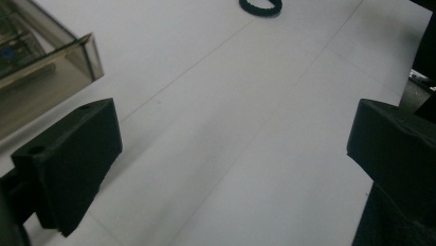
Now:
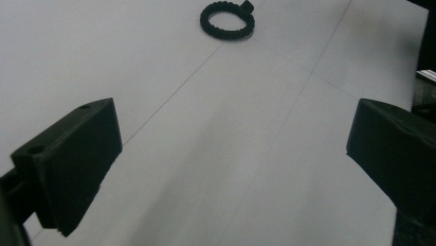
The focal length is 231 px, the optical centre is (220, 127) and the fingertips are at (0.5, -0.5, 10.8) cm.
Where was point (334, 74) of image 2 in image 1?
[345, 50]
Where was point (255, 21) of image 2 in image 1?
[282, 4]
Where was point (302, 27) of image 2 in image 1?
[320, 13]
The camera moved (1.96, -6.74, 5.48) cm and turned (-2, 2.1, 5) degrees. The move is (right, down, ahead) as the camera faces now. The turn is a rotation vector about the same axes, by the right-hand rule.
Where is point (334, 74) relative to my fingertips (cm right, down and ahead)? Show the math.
In image 1: (345, 50)
Lens distortion: small
Without the rotation = (345, 50) rotated by (2, -2.1, -5) degrees = (328, 32)
Shift in y = 32 - 74 = -42 px
Pixels from centre = 32 - 127 = -95 px
Depth = (focal length * move down - pixels from centre * move ahead) / shift = (231 * (-6.74) - (-95) * 5.48) / (-42) = (-1556.94 - (-520.6)) / (-42) = -1036.34 / (-42) = 24.7 cm
Right of the camera ~ 12.3 cm
Down from the camera ~ -5.7 cm
Offset = (right, down, depth) - fingertips = (12.3, -5.7, 24.7) - (0.5, -0.5, 10.8) = (11.8, -5.2, 13.9) cm
Is that point where the fingertips would close? no
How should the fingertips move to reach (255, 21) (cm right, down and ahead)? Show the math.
In image 1: (282, 4)
Lens distortion: small
Without the rotation = (282, 4) rotated by (2, -2.1, -5) degrees = (263, -10)
Shift in y = -10 - 21 = -31 px
Pixels from centre = -10 - 127 = -137 px
Depth = (focal length * move down - pixels from centre * move ahead) / shift = (231 * (-6.74) - (-137) * 5.48) / (-31) = (-1556.94 - (-750.76)) / (-31) = -806.18 / (-31) = 26.0 cm
Right of the camera = (x - centre x) * depth / focal length = (255 - 220) * 26.0 / 231 = 3.9 cm
Down from the camera = (y - centre y) * depth / focal length = (21 - 127) * 26.0 / 231 = -11.9 cm
Offset = (right, down, depth) - fingertips = (3.9, -11.9, 26.0) - (0.5, -0.5, 10.8) = (3.4, -11.4, 15.2) cm
Is that point where the fingertips would close? no
